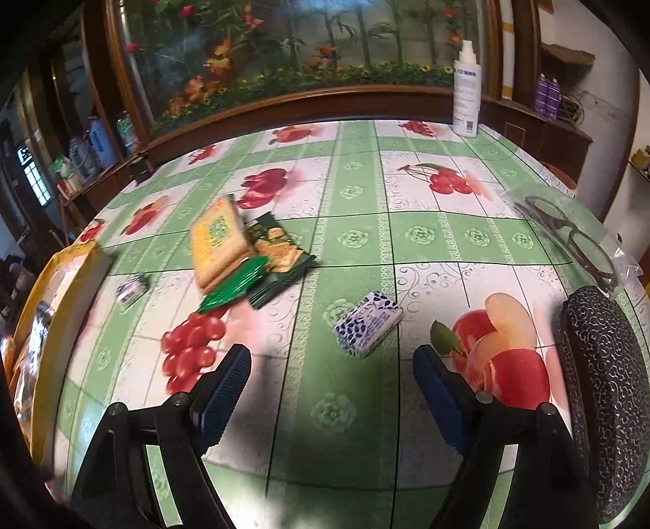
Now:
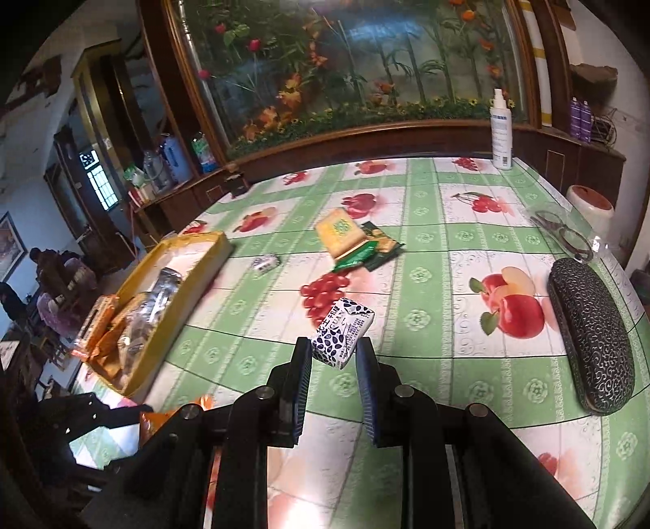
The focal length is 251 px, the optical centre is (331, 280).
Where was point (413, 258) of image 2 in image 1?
[331, 280]
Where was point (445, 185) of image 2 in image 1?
[388, 154]
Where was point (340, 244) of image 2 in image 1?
[211, 262]
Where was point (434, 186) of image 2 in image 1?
[373, 155]
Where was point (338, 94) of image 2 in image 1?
[272, 59]
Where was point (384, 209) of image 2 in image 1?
[297, 190]
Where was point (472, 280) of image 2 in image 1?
[437, 326]
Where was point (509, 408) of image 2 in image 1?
out of view
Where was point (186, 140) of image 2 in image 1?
[111, 122]
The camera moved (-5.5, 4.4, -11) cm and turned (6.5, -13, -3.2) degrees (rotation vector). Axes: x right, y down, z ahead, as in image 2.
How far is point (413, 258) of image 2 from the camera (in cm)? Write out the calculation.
In image 1: (331, 280)
Lens distortion: small
With the camera's turn undone = (331, 280) rotated by (-6.5, 13, 3.2) degrees = (388, 311)
Parallax in y = 311 − 258 = 53 px
Pixels from centre = 311 − 280 = 31 px
Depth = (focal length × move down − pixels from centre × move ahead) ÷ parallax = (251 × 4.4 − 31 × (-11)) ÷ 53 = (1104.4 − (-341)) ÷ 53 = 1445.4 ÷ 53 = 27.3 cm
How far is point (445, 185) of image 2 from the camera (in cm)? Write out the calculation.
In image 1: (388, 154)
Lens distortion: too large to triangulate
Estimated depth ≈ 37.9 cm
